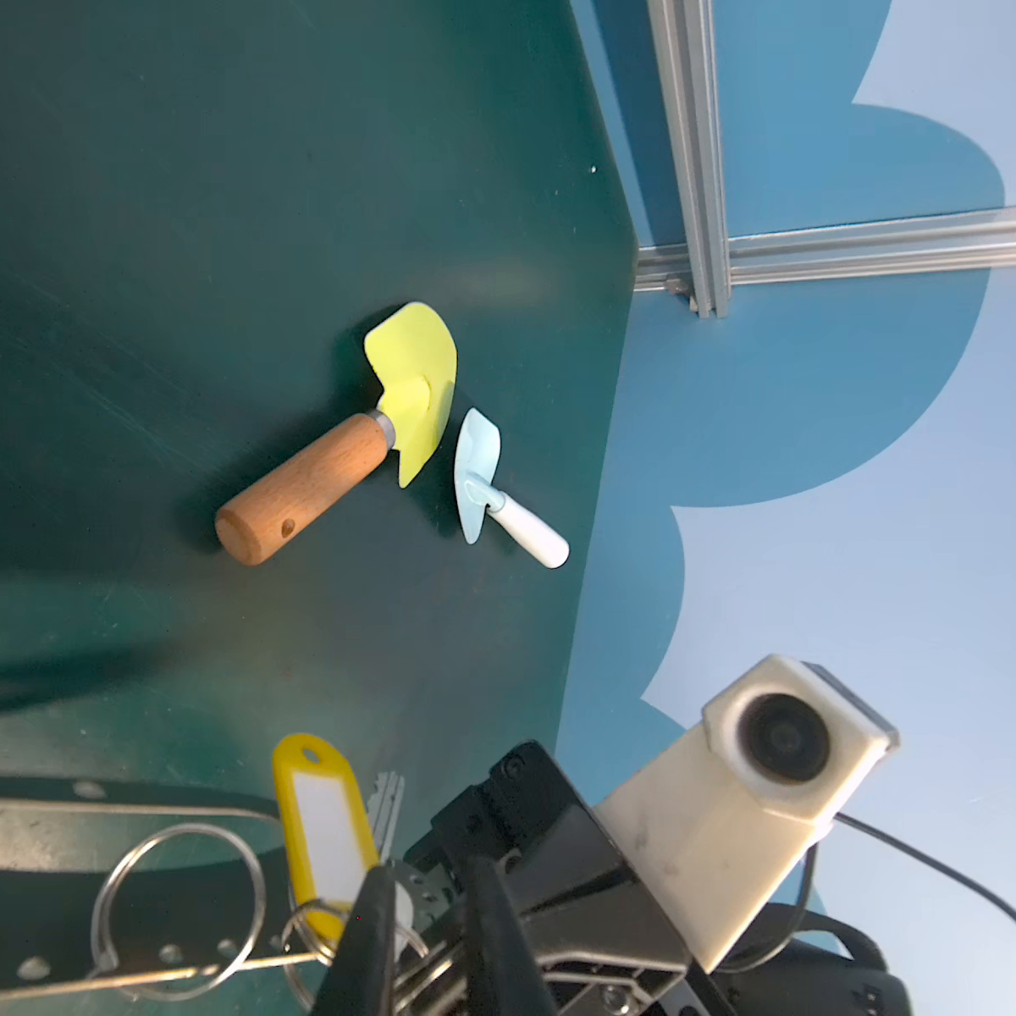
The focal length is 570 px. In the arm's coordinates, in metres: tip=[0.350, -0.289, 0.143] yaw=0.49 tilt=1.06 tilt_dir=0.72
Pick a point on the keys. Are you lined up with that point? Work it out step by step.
Keys: pixel (324, 826)
Where the gripper would land if it went straight down: (20, 700)
Gap right in the picture: about 0.019 m
Gap up in the picture: about -0.015 m
Picture right, in the arm's axes = (cos(yaw), sin(yaw)) = (cos(0.49), sin(0.49)) = (0.882, 0.471)
Picture up, in the arm's axes = (-sin(yaw), cos(yaw)) = (-0.471, 0.882)
Move = gap right * picture right + gap up * picture up = 0.019 * (0.882, 0.471) + (-0.015) * (-0.471, 0.882) = (0.024, -0.004) m
Goal = tip + move = (0.350, -0.289) + (0.024, -0.004) = (0.374, -0.293) m
Distance to move = sqrt(0.024^2 + (-0.004)^2) = 0.024 m
Lined up (within 0.02 m)? 0.024 >= 0.02, so no
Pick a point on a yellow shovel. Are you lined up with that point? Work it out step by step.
Yellow shovel: pixel (333, 458)
Where the gripper would land if it went straight down: (20, 700)
Gap right in the picture: about 0.106 m
Gap up in the picture: about 0.052 m
Picture right, in the arm's axes = (cos(yaw), sin(yaw)) = (cos(0.49), sin(0.49)) = (0.882, 0.471)
Picture up, in the arm's axes = (-sin(yaw), cos(yaw)) = (-0.471, 0.882)
Move = gap right * picture right + gap up * picture up = 0.106 * (0.882, 0.471) + 0.052 * (-0.471, 0.882) = (0.069, 0.096) m
Goal = tip + move = (0.350, -0.289) + (0.069, 0.096) = (0.419, -0.193) m
Distance to move = sqrt(0.069^2 + 0.096^2) = 0.118 m
Lined up (within 0.02 m)? 0.118 >= 0.02, so no
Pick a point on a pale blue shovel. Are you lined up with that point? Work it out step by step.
Pale blue shovel: pixel (491, 499)
Where the gripper would land if it went straight down: (20, 700)
Gap right in the picture: about 0.271 m
Gap up in the picture: about 0.013 m
Picture right, in the arm's axes = (cos(yaw), sin(yaw)) = (cos(0.49), sin(0.49)) = (0.882, 0.471)
Picture up, in the arm's axes = (-sin(yaw), cos(yaw)) = (-0.471, 0.882)
Move = gap right * picture right + gap up * picture up = 0.271 * (0.882, 0.471) + 0.013 * (-0.471, 0.882) = (0.233, 0.139) m
Goal = tip + move = (0.350, -0.289) + (0.233, 0.139) = (0.583, -0.150) m
Distance to move = sqrt(0.233^2 + 0.139^2) = 0.271 m
Lined up (within 0.02 m)? 0.271 >= 0.02, so no
